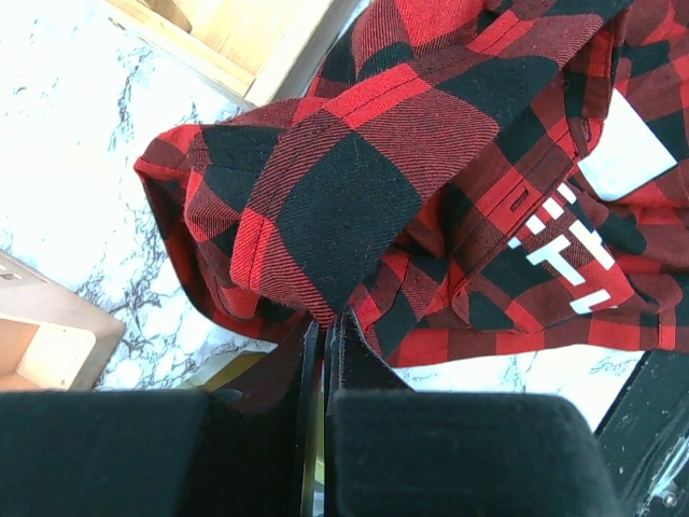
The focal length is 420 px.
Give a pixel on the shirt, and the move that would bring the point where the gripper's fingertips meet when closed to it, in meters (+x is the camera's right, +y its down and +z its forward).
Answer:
(432, 140), offset (0.032, -0.055, -0.023)

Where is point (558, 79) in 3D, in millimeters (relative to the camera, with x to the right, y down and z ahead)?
(126, -111, 251)

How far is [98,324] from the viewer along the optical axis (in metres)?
0.317

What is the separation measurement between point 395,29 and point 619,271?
0.212 meters

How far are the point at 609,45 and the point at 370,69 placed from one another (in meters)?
0.137

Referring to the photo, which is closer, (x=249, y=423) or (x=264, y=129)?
(x=249, y=423)

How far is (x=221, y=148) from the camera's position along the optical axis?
0.528ft

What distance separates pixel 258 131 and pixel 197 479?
144 mm

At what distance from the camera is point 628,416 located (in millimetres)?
346

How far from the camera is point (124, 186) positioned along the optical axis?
33.5cm

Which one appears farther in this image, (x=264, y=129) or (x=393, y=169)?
(x=264, y=129)

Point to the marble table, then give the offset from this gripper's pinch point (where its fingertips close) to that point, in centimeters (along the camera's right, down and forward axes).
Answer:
(65,162), offset (-21.9, -10.0, 18.5)

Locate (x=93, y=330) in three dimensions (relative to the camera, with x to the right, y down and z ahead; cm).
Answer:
(-18.7, 4.8, 30.6)

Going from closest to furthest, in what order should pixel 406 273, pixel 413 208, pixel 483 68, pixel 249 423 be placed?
pixel 249 423 → pixel 413 208 → pixel 483 68 → pixel 406 273

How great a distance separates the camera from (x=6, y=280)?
30.3 cm

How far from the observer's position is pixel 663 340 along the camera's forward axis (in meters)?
0.327

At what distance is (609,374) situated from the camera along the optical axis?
344 millimetres

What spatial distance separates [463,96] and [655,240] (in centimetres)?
24.6

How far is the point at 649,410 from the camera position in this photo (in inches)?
13.63
